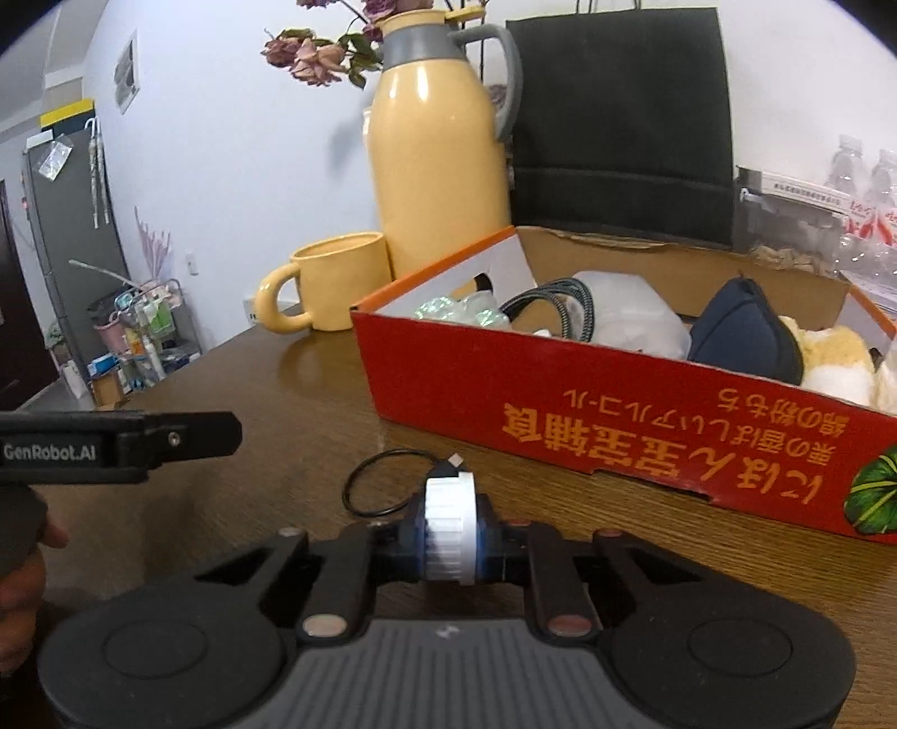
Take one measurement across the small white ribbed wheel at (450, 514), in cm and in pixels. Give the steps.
Actual span ≈ 2.8 cm
Edge pixels: (450, 478), (450, 581)
Span in the image = 581 - 478 = 103 px
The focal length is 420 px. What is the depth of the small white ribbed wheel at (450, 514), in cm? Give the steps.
Distance = focal length × actual span / span in the image = 420 × 2.8 / 103 = 11.4 cm
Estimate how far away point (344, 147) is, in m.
0.681
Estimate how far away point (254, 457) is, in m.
0.235
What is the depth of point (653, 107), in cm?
30.6
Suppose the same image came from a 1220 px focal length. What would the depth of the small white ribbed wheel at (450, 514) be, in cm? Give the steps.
Distance = focal length × actual span / span in the image = 1220 × 2.8 / 103 = 33.2 cm
